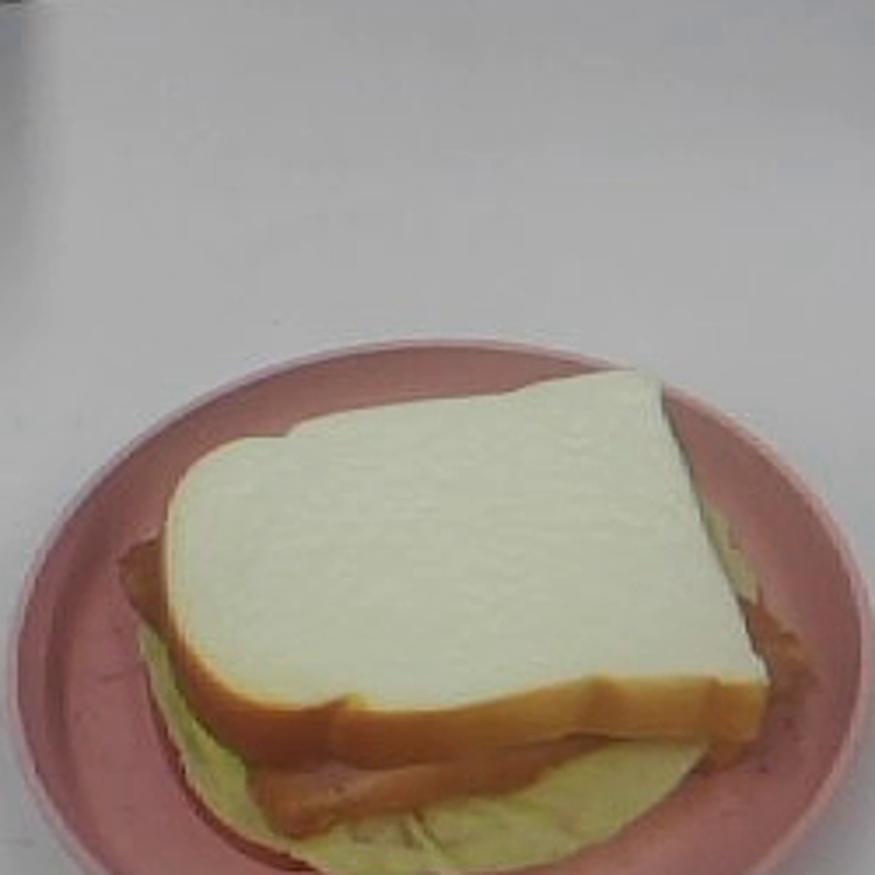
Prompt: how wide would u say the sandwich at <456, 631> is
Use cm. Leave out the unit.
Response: 13.9

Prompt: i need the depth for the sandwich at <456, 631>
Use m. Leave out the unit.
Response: 0.395

